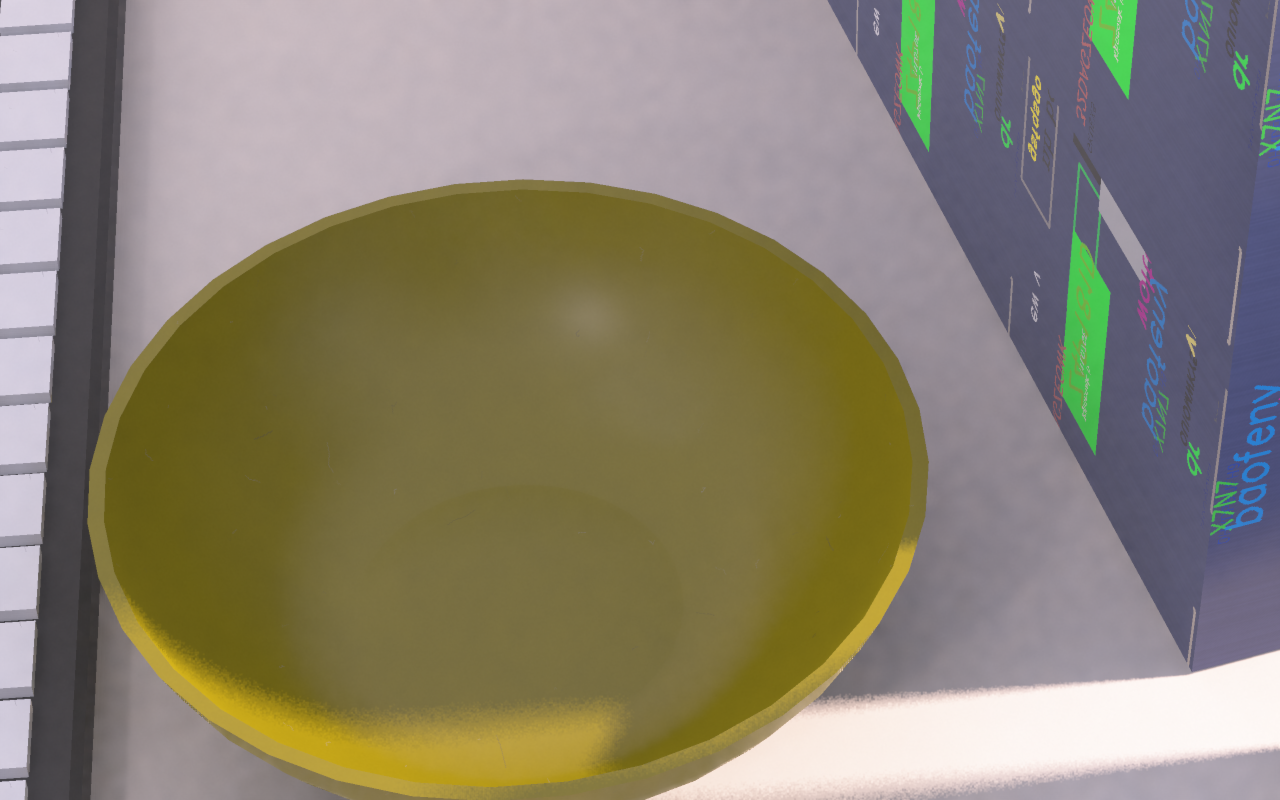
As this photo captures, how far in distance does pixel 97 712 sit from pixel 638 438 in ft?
0.395

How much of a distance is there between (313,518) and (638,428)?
0.067 metres

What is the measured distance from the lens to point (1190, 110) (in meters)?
0.623

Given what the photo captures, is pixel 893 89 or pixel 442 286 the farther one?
pixel 893 89

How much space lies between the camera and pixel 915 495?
26.29 inches

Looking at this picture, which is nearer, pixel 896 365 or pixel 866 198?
pixel 896 365

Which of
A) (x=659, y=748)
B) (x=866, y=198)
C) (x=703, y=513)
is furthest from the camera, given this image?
(x=866, y=198)

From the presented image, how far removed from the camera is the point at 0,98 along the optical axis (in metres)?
0.792

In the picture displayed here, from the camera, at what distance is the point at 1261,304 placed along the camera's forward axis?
2.046ft

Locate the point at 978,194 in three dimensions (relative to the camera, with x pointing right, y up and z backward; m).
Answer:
(0.070, 0.042, -0.754)

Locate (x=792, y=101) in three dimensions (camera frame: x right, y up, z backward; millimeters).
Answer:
(34, 66, -810)

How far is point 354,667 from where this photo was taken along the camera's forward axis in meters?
0.695

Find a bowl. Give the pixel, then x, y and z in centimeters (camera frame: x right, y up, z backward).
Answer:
[508,494], at (-2.6, -1.9, -72.5)

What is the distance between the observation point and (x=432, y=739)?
26.86 inches

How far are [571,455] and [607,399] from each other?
1.3 centimetres

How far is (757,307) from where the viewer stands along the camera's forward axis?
71.8 cm

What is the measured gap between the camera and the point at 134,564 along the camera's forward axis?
67.4cm

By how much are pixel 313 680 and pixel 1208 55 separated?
0.209 meters
